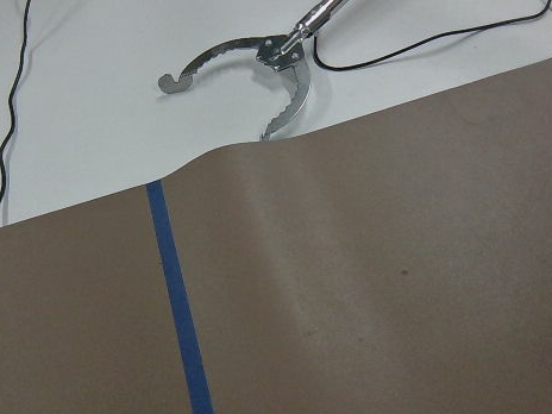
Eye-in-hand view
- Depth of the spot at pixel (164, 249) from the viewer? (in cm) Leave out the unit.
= 32.5
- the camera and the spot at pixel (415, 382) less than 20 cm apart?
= no
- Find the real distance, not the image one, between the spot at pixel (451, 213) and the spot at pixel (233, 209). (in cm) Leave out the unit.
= 12.6
